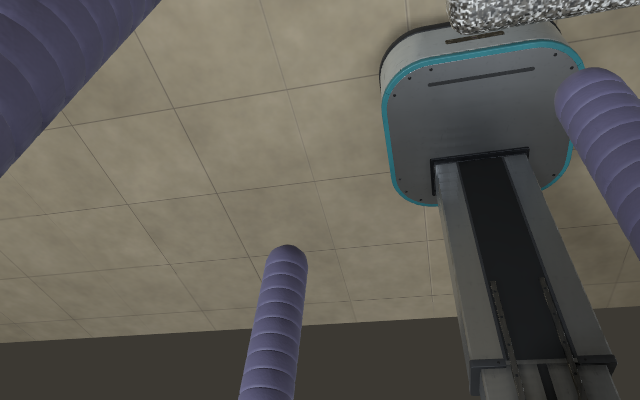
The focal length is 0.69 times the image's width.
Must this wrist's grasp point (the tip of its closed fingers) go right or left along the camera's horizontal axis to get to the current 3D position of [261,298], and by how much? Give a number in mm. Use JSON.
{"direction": "left", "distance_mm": 28}

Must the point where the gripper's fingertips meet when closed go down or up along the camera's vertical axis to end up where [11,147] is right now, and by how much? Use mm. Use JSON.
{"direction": "down", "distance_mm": 19}

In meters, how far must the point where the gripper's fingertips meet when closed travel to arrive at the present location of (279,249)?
0.061

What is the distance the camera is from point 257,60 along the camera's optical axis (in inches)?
54.47

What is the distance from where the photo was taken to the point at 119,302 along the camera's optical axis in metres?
2.397

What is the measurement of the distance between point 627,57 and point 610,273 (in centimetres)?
105.9

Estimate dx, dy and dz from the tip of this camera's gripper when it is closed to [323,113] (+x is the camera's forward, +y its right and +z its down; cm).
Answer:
(136.0, 0.4, -26.4)

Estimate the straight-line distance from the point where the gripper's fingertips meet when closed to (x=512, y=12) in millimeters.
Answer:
282

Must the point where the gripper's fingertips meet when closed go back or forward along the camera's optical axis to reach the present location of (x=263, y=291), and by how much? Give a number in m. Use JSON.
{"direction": "forward", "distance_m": 0.024}

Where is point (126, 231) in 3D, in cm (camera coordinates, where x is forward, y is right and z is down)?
(198.9, -85.9, 14.0)

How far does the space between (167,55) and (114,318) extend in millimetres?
1723

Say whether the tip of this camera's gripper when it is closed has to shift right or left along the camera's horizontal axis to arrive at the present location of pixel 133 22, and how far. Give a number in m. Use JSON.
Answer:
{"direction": "left", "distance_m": 0.040}

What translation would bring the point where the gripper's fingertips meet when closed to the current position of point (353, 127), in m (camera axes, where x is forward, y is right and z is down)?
(1.390, 0.107, -0.222)

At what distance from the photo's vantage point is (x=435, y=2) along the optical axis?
123.0 cm

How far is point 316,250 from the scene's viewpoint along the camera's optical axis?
6.526 feet

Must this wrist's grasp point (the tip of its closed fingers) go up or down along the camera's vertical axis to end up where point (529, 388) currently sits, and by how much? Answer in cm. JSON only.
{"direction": "down", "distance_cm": 35.6}

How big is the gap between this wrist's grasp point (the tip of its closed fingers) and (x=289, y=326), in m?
0.070

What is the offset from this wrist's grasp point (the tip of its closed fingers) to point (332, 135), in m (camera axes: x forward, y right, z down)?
(1.419, 0.036, -0.199)

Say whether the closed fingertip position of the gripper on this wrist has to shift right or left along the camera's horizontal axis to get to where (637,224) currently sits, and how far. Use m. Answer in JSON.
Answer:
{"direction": "right", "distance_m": 0.053}
